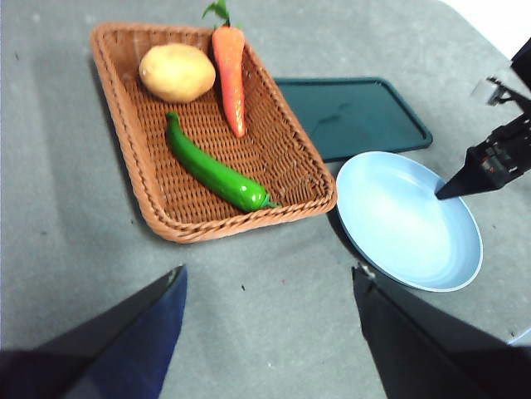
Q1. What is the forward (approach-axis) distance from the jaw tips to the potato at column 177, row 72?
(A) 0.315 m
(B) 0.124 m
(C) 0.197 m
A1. (A) 0.315 m

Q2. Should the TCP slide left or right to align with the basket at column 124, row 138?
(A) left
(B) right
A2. (A) left

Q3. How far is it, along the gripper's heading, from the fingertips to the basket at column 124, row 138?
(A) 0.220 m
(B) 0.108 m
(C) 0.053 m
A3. (A) 0.220 m

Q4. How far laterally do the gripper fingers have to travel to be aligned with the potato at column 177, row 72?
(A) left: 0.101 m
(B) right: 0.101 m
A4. (A) left: 0.101 m

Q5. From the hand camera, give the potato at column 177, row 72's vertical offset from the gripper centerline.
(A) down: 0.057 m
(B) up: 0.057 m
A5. (B) up: 0.057 m

